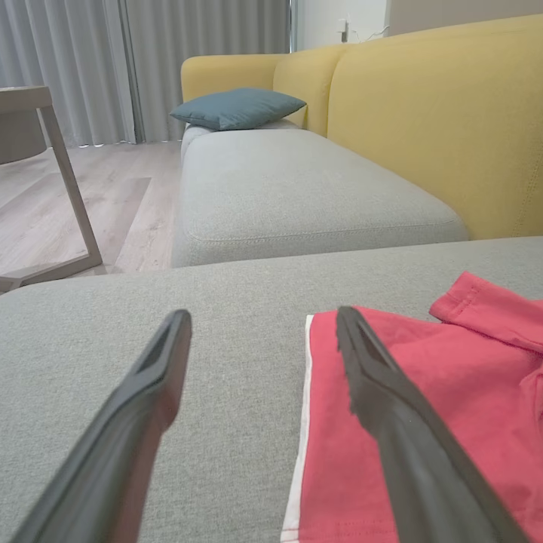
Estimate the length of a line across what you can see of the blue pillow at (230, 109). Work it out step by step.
True span: about 65.9 cm
Edge pixels: (171, 116), (305, 102)
Span in pixels = sqrt((305 - 171)^2 + (116 - 102)^2) = 135 px
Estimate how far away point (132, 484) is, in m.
0.06
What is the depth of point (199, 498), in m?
0.21
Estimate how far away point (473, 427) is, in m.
0.20
